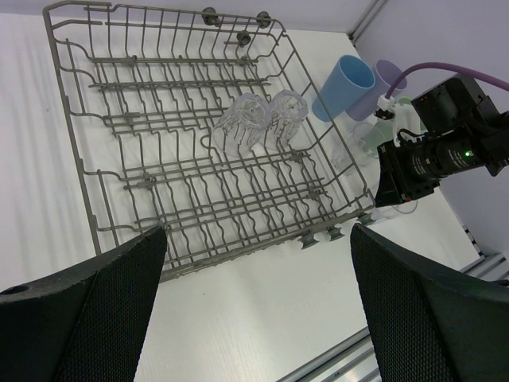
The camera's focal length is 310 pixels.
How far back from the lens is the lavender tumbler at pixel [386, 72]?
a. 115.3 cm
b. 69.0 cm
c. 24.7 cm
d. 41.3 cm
b.
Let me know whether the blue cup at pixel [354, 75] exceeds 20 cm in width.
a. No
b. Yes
a.
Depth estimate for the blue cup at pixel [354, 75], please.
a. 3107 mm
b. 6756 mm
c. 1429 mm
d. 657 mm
d.
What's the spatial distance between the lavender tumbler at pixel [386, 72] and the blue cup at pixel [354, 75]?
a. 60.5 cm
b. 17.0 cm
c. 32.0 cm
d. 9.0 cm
d.
